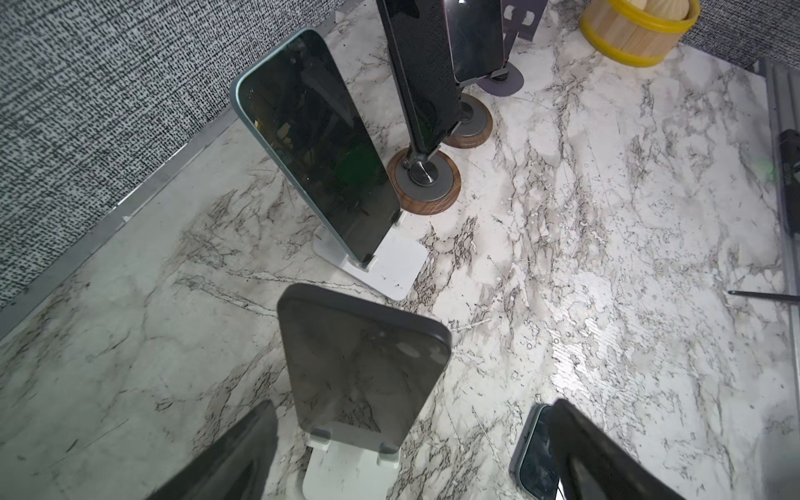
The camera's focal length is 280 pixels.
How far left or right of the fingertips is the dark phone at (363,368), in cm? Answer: left by 2.0 centimetres
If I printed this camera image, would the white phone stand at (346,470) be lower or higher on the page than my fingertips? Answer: lower
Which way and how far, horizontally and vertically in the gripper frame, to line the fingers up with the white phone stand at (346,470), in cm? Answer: left by 5.2 centimetres / down by 16.2 centimetres
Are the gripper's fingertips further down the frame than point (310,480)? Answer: no
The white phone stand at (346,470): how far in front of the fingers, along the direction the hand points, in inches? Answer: approximately 2.8 inches
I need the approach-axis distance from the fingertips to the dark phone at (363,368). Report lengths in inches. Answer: approximately 1.2 inches
